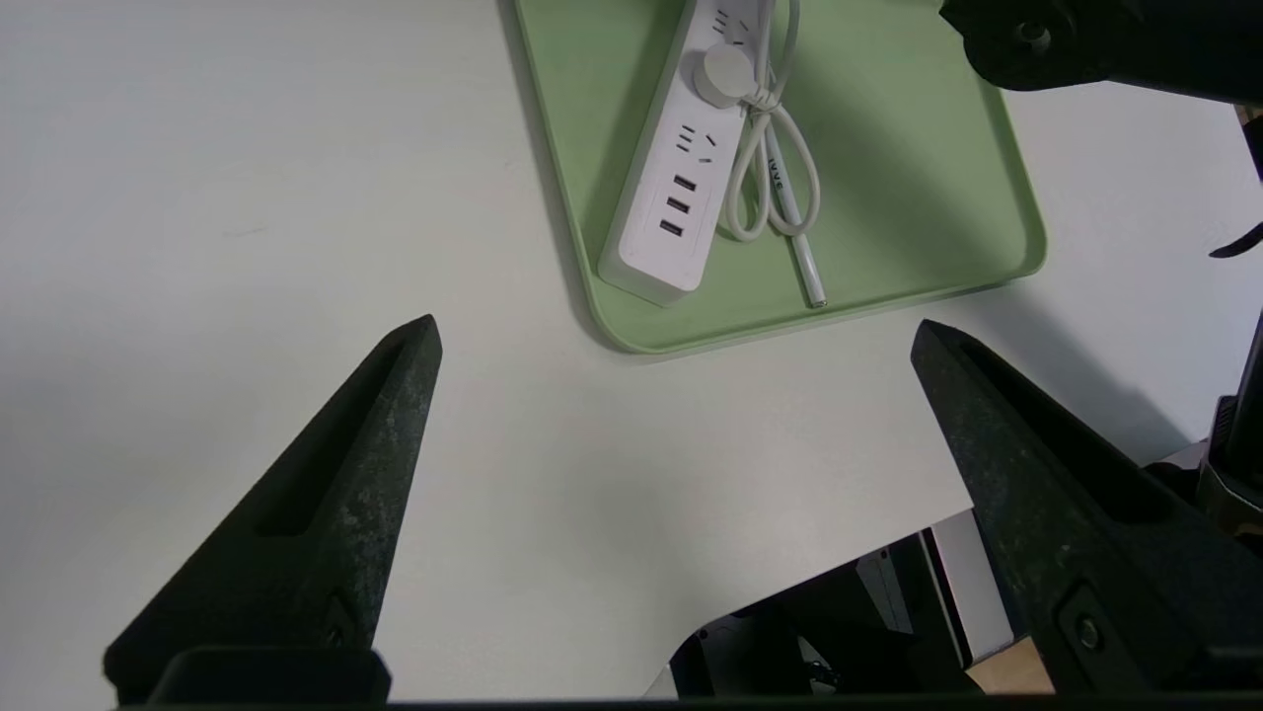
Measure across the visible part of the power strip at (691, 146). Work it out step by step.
Physical size ≈ 5.3 cm
Edges: (642, 131), (733, 160)
Size in the image = √((733 − 642)² + (160 − 131)²) = 96 px
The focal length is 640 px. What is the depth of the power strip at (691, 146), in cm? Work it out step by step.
Distance = focal length × physical size / size in the image = 640 × 5.3 / 96 = 35.3 cm
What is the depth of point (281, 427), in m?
0.27
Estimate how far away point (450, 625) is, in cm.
28.4
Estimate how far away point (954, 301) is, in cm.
44.6
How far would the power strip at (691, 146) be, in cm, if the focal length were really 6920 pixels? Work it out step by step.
Distance = focal length × physical size / size in the image = 6920 × 5.3 / 96 = 382.0 cm
